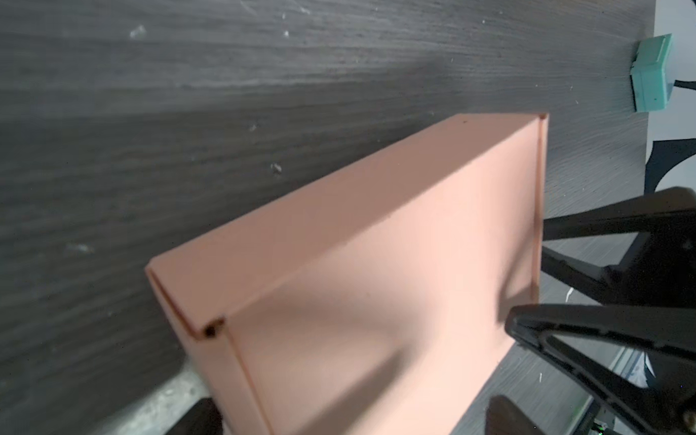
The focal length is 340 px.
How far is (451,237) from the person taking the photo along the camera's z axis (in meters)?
0.113

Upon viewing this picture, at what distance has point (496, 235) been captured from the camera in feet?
0.437

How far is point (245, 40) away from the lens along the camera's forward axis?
114mm

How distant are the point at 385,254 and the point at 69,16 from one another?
0.321ft

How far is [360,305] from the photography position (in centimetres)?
9.1

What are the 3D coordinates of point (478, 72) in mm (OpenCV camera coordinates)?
(77, -79, 201)

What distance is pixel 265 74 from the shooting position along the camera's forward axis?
0.119 metres

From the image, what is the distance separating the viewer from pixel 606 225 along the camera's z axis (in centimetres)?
16.0

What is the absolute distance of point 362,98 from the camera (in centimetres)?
14.7

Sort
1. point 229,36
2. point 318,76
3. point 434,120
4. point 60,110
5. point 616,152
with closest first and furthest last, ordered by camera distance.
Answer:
1. point 60,110
2. point 229,36
3. point 318,76
4. point 434,120
5. point 616,152

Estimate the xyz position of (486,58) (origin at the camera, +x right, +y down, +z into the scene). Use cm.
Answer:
(8.3, -8.8, 20.4)

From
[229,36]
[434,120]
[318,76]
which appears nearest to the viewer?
[229,36]

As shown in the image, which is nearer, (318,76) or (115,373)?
(115,373)

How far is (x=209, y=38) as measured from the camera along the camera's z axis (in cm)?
10.7

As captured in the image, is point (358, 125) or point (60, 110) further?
point (358, 125)

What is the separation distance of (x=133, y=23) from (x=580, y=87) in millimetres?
344

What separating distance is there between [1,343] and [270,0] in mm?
119

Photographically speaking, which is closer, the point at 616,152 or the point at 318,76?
the point at 318,76

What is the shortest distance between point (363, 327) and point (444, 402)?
6.3 cm

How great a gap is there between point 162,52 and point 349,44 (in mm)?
72

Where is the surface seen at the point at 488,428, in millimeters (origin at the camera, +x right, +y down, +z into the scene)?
(38, 54, 91)

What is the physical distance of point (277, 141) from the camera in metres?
0.124

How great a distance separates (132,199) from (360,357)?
0.077 m
